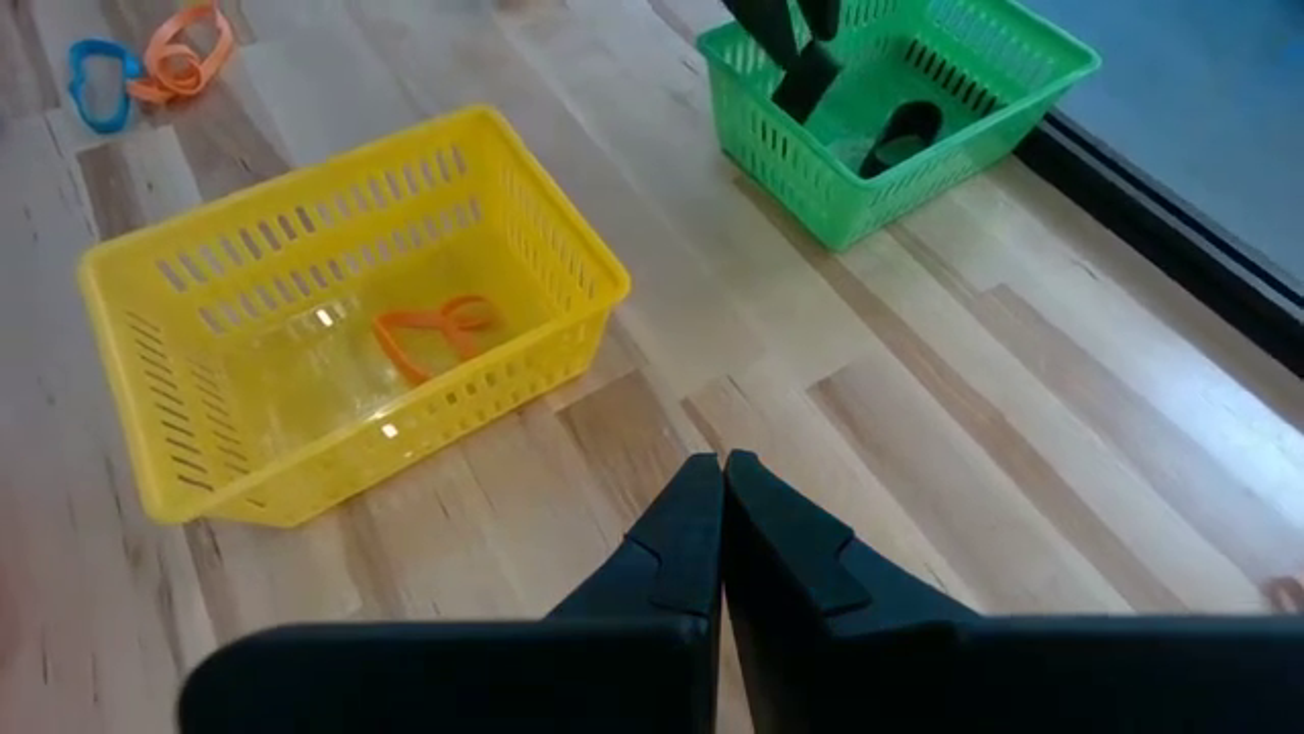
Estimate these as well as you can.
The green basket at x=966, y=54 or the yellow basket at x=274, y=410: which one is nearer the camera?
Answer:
the yellow basket
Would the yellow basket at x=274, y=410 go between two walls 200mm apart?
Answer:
yes
